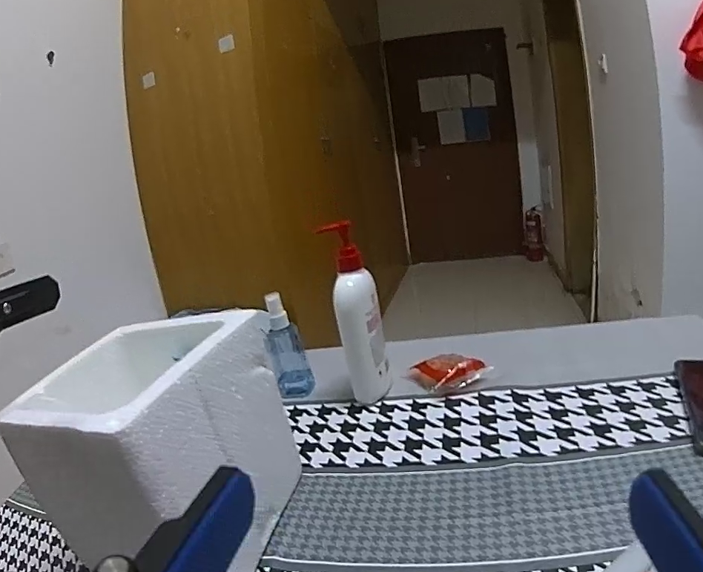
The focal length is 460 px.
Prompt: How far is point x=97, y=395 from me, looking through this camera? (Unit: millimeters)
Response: approx. 358mm

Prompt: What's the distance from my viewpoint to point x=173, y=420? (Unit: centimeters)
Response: approx. 24.6cm

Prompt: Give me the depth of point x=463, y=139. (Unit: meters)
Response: approx. 3.679m

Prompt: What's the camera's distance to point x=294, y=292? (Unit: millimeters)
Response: approx. 1687mm

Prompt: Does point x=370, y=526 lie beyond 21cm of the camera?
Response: yes

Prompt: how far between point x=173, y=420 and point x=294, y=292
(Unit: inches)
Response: approx. 56.9in

